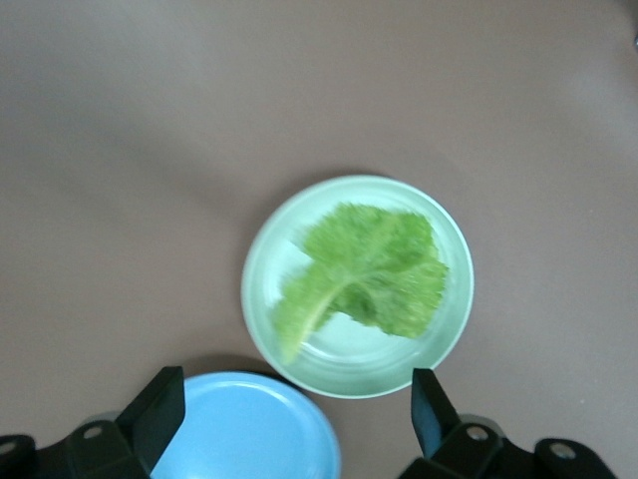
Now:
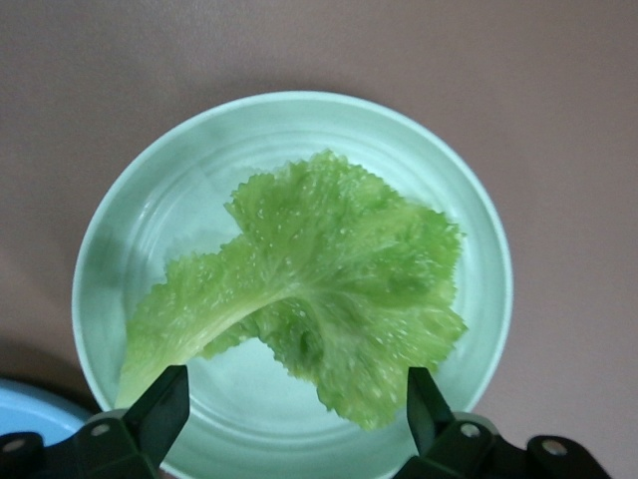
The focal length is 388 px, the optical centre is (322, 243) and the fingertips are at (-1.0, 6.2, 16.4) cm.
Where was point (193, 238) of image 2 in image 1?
[290, 271]
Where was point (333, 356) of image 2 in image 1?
[380, 306]
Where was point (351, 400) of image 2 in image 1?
[398, 325]
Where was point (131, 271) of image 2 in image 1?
[266, 299]
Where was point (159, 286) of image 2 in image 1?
[282, 301]
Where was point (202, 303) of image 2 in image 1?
[306, 302]
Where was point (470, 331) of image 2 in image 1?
[454, 270]
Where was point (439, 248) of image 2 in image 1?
[418, 230]
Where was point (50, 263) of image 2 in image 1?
[226, 310]
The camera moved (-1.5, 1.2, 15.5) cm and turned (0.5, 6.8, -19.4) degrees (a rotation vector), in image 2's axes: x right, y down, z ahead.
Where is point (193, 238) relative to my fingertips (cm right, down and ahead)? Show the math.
Match in image 1: (290, 271)
Lens distortion: small
Corrected for the turn = (290, 271) rotated by (-0.5, -6.8, 19.4) degrees = (236, 255)
Shift in x = 236 - 193 = 43 px
Pixels from centre = 236 - 322 = -86 px
Depth = (focal length · move right - pixels from centre · move ahead) / shift = (388 · (-1.5) - (-86) · 15.5) / 43 = (-582 - (-1333)) / 43 = 751 / 43 = 17.5 cm
Right of the camera = (x - centre x) · depth / focal length = (193 - 322) · 17.5 / 388 = -5.8 cm
Down from the camera = (y - centre y) · depth / focal length = (238 - 243) · 17.5 / 388 = -0.2 cm
Offset = (right, down, depth) - fingertips = (-5.8, -0.2, 17.5) - (-1.0, 6.2, 16.4) = (-4.8, -6.4, 1.1) cm
Between the fingers? no
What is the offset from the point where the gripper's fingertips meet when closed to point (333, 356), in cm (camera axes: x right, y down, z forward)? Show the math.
Match in image 1: (380, 306)
Lens distortion: small
Corrected for the turn = (380, 306) rotated by (-0.5, -6.8, 19.4) degrees = (310, 317)
Shift in y = 317 - 356 = -39 px
Pixels from centre = 317 - 243 = 74 px
Depth = (focal length · move down - pixels from centre · move ahead) / shift = (388 · 1.2 - 74 · 15.5) / (-39) = (465.6 - 1147) / (-39) = -681.4 / (-39) = 17.5 cm
Right of the camera = (x - centre x) · depth / focal length = (333 - 322) · 17.5 / 388 = 0.5 cm
Down from the camera = (y - centre y) · depth / focal length = (356 - 243) · 17.5 / 388 = 5.1 cm
Offset = (right, down, depth) - fingertips = (0.5, 5.1, 17.5) - (-1.0, 6.2, 16.4) = (1.5, -1.1, 1.1) cm
Between the fingers? maybe
